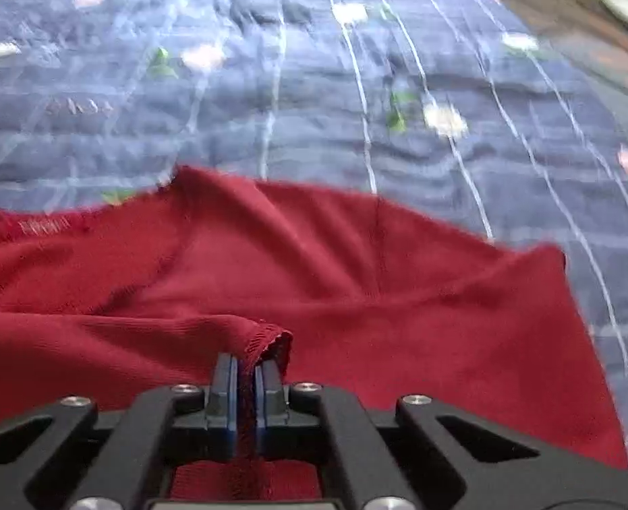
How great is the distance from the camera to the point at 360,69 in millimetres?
415

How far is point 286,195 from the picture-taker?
27.0 centimetres

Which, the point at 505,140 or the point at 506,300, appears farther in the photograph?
the point at 505,140

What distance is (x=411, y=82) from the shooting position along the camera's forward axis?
0.41 metres

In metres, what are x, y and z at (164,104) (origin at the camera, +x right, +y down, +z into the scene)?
(-0.117, -0.121, 0.374)

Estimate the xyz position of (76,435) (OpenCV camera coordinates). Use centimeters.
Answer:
(-4.0, 3.1, 7.5)

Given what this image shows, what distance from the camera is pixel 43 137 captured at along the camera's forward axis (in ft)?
1.09

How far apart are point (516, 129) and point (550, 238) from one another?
0.13 metres

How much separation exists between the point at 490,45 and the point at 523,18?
1.174ft

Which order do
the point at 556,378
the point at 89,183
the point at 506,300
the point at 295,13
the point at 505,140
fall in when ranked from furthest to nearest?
the point at 295,13 > the point at 505,140 > the point at 89,183 > the point at 506,300 > the point at 556,378

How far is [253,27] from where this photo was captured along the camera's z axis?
49.3 centimetres

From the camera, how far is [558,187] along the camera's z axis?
321mm

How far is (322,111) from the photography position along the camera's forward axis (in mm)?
355

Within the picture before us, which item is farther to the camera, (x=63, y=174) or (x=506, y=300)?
(x=63, y=174)

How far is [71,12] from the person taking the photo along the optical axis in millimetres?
540

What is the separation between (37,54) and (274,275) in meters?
0.41

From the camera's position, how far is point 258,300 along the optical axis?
224 mm

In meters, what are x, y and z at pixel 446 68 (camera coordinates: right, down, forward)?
(0.126, -0.171, 0.432)

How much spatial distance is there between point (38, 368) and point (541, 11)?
0.98 metres

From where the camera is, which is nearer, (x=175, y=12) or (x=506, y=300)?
(x=506, y=300)

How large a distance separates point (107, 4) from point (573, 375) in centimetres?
65.6

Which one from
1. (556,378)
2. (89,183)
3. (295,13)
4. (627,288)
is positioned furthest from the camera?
(295,13)

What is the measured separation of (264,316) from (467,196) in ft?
0.52
